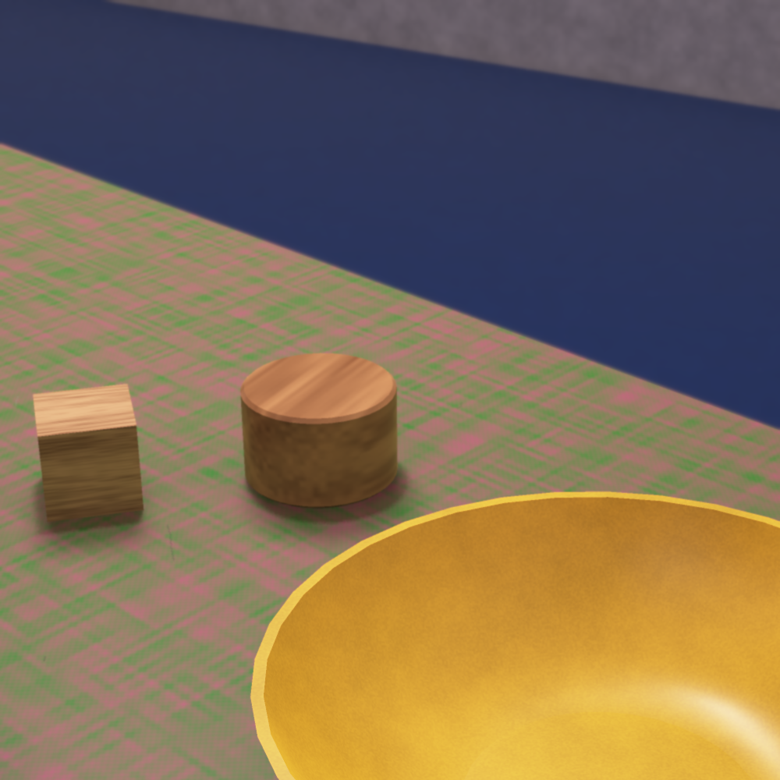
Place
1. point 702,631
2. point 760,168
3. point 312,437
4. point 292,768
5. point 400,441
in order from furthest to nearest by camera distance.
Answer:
point 760,168 → point 400,441 → point 312,437 → point 702,631 → point 292,768

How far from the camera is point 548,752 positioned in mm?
440

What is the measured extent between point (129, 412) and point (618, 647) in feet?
0.59

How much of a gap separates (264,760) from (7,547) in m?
0.14

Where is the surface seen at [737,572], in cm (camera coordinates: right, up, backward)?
(9.5, -5.0, -46.7)

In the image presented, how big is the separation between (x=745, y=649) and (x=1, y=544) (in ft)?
0.77

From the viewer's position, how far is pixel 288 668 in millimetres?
419

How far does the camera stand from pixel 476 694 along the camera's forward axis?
17.97 inches

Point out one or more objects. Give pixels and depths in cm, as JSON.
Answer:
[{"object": "cylinder", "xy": [320, 430], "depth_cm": 54.6}]

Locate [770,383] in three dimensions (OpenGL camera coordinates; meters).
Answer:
(0.572, 0.010, -2.581)

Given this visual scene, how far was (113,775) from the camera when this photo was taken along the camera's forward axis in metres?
0.44

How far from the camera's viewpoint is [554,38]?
4.07 meters

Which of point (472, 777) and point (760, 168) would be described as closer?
point (472, 777)

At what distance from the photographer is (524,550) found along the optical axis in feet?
1.56

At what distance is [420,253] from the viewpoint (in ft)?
10.08

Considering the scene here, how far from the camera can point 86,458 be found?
1.797ft

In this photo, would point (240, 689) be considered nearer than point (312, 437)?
Yes
